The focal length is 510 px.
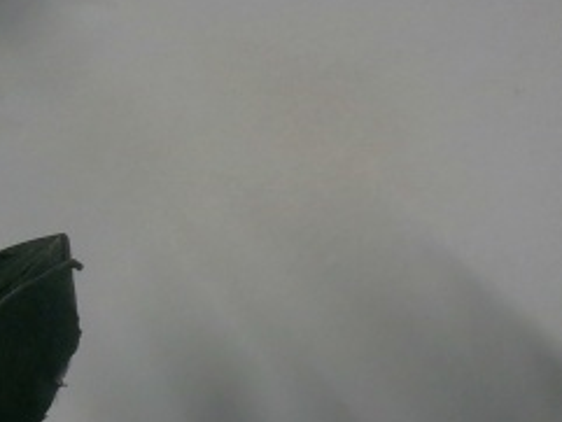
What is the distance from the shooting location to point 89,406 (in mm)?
156

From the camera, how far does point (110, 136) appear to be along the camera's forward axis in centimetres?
23.1

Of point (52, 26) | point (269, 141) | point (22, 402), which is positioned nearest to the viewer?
point (22, 402)

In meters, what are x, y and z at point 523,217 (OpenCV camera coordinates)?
(0.090, 0.003, 0.190)

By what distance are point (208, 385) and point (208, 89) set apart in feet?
0.475

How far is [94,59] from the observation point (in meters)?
0.267

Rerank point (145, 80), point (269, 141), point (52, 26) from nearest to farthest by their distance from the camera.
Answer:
point (269, 141), point (145, 80), point (52, 26)

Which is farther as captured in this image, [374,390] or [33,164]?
[33,164]

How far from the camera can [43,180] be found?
0.710ft

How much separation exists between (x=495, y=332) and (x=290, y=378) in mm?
68

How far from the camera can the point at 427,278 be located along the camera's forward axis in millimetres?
177

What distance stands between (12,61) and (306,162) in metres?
0.176

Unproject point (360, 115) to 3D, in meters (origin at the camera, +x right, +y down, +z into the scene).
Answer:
(0.035, -0.043, 0.229)

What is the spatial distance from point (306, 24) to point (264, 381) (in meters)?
0.194

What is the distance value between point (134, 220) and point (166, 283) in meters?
0.034

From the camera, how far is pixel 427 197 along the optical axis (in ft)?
0.652

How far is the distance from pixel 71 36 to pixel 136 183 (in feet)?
0.411

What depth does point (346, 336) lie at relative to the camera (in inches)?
6.51

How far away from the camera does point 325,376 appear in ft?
0.516

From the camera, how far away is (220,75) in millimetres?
252

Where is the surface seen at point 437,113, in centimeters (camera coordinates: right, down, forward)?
(6.9, -4.3, 22.7)

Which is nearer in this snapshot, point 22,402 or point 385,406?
point 22,402

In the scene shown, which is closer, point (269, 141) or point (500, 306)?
point (500, 306)
